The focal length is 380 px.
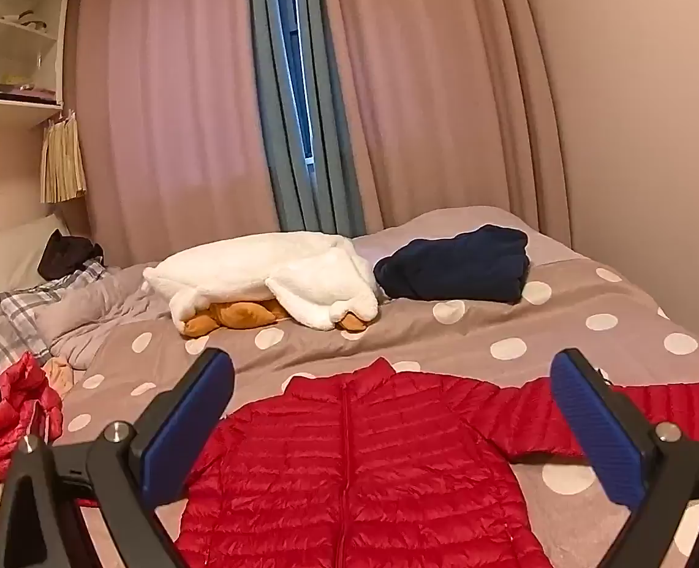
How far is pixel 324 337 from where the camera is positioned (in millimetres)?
769

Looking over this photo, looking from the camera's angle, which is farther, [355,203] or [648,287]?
[355,203]

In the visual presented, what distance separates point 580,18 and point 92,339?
195.2 centimetres

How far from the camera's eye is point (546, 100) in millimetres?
1294

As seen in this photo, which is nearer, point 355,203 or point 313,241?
point 313,241

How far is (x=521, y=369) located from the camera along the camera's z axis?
55.9 cm

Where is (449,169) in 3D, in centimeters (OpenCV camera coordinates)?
(40.1, -45.9, 142.4)

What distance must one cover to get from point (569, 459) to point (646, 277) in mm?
995

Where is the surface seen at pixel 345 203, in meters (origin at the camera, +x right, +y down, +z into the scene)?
(-0.017, -0.323, 1.486)

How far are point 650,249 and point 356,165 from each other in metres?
1.132

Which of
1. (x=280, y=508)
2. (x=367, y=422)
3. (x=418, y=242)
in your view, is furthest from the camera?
(x=418, y=242)

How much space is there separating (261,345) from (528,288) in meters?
0.581

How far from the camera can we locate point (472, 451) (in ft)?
1.299

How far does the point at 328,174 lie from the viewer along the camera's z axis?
144.1 cm

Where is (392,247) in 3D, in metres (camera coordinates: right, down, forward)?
(0.131, -0.109, 1.123)

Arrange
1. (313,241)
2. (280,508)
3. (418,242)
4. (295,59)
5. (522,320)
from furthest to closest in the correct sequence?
(295,59) → (313,241) → (418,242) → (522,320) → (280,508)

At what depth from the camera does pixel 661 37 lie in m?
0.580

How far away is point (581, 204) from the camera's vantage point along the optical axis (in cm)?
132.5

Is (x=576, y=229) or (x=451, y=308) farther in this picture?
(x=576, y=229)

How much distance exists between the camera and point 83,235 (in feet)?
5.115

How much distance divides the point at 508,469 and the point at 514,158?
1.387m

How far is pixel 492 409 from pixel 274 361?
45.5 cm

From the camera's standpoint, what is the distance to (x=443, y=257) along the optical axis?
785 millimetres
